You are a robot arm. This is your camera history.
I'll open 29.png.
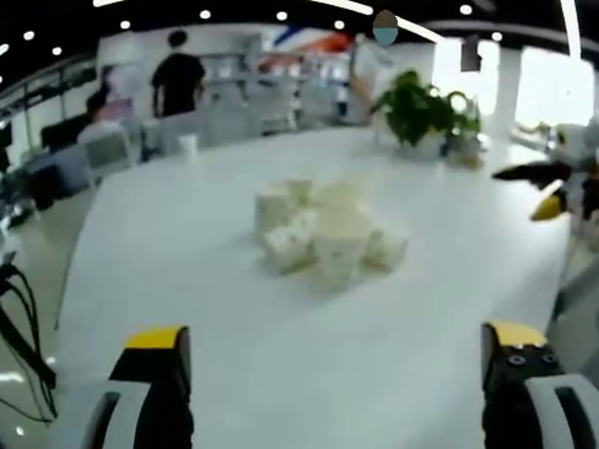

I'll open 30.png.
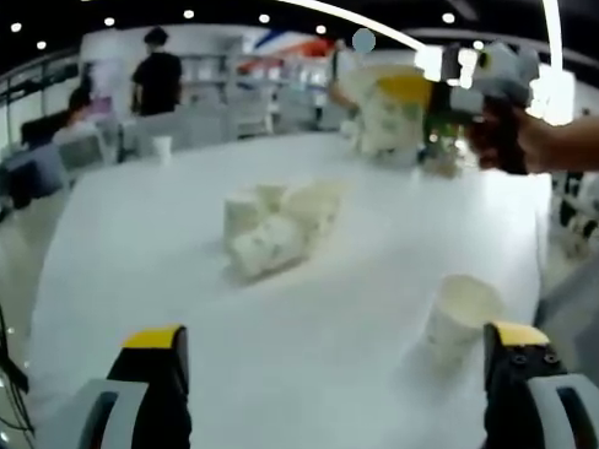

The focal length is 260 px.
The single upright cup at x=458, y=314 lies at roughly 18 cm from the camera.
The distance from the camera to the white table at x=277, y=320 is 28 cm.
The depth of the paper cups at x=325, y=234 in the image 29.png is 29 cm.
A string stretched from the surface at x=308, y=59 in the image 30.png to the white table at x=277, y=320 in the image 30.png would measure 602 cm.
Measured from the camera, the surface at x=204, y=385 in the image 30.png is 20 cm away.
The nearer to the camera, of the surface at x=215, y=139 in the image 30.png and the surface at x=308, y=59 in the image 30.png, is the surface at x=215, y=139 in the image 30.png.
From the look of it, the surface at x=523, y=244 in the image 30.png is 41 cm from the camera.
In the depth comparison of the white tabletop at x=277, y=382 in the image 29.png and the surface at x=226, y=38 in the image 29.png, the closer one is the white tabletop at x=277, y=382 in the image 29.png.
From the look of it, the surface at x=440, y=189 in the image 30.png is 69 cm from the camera.
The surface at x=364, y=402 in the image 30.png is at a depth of 19 cm.
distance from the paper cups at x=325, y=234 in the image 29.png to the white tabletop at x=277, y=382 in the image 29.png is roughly 16 cm
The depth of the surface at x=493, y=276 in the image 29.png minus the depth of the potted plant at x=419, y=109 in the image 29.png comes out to -40 cm.
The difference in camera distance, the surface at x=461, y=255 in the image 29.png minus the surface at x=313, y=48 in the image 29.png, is -441 cm.
